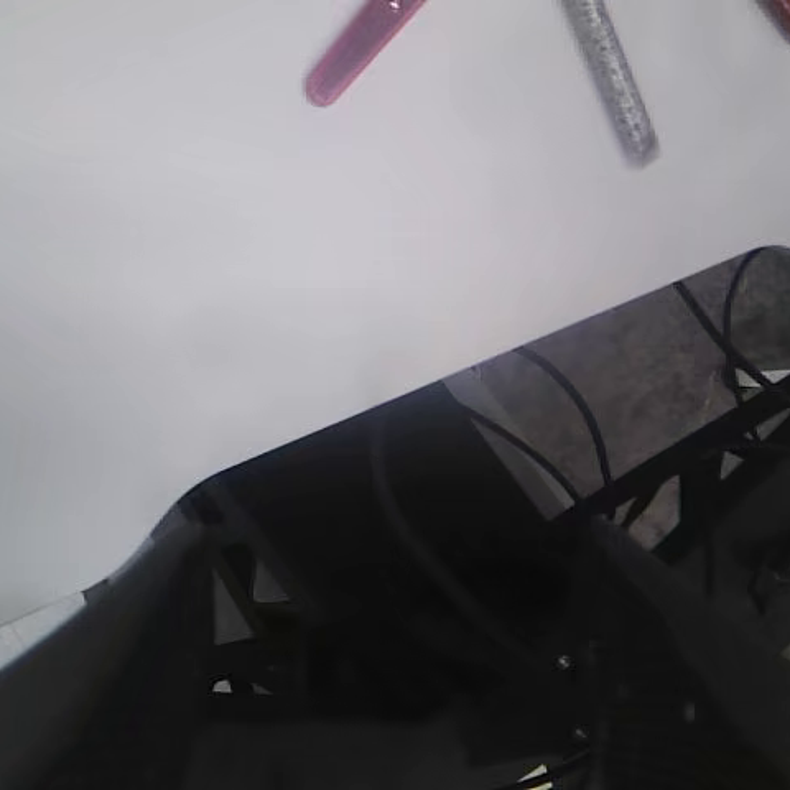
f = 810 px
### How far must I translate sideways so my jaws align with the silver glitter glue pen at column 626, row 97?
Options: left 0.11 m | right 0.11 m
right 0.11 m

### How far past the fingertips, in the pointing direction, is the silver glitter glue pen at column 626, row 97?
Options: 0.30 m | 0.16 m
0.30 m

